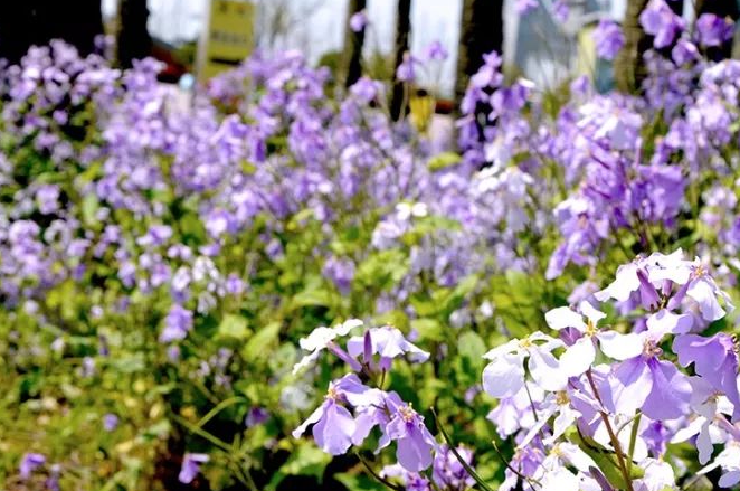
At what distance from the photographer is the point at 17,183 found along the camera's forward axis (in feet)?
16.6

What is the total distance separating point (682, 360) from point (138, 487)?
2.36 metres

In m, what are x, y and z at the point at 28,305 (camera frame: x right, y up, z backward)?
(-1.13, -0.20, -3.59)

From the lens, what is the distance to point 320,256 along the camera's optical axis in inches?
121

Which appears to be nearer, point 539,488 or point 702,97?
point 539,488

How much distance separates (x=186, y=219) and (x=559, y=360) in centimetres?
223

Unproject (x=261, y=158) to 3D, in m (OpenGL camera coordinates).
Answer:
(-0.30, 0.24, -2.92)

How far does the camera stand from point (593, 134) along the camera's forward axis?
1.92 metres

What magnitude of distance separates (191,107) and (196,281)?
2.08 metres

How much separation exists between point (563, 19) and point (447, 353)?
1058mm

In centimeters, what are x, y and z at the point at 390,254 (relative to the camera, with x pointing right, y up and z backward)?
(5, -2, -251)

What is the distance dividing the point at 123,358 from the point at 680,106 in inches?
76.2

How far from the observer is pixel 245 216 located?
9.15 ft

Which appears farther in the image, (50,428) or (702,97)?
(50,428)

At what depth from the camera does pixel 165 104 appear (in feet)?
11.3

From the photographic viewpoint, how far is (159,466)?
3082 mm

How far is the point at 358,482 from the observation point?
2225mm

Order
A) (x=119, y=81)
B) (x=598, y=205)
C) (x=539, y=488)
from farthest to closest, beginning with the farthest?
1. (x=119, y=81)
2. (x=598, y=205)
3. (x=539, y=488)

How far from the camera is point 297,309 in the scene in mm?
3093

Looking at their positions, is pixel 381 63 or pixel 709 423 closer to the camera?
pixel 709 423

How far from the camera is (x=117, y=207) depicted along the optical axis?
374 cm

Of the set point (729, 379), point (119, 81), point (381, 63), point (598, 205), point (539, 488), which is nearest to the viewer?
point (729, 379)

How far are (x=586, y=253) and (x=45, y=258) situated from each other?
7.74 ft
